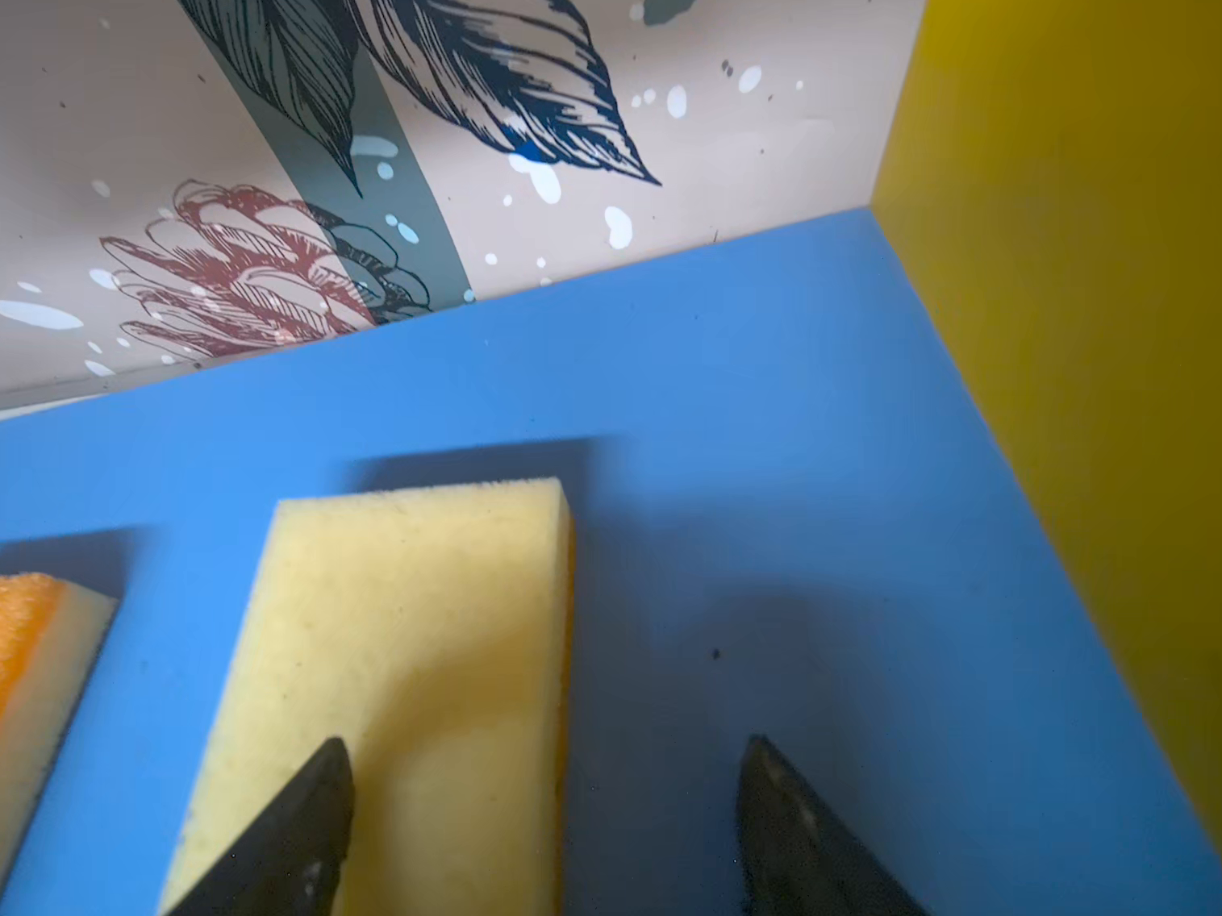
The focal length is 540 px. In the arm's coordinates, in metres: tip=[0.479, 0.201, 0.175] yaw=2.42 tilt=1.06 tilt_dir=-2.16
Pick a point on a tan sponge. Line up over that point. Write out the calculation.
Tan sponge: pixel (420, 647)
Where the gripper would land: (540, 763)
Error right in the image: about -0.023 m
Error up in the image: about 0.020 m
Image right, in the arm's axes = (cos(yaw), sin(yaw)) = (cos(2.42), sin(2.42)) = (-0.751, 0.661)
Image up, in the arm's axes = (-sin(yaw), cos(yaw)) = (-0.661, -0.751)
Move = error right * image right + error up * image up = -0.023 * (-0.751, 0.661) + 0.020 * (-0.661, -0.751) = (0.004, -0.030) m
New position = tip + move = (0.479, 0.201) + (0.004, -0.030) = (0.483, 0.171) m
Distance to move = sqrt(0.004^2 + (-0.030)^2) = 0.030 m
Lined up already (within 0.02 m)? 0.030 >= 0.02, so no
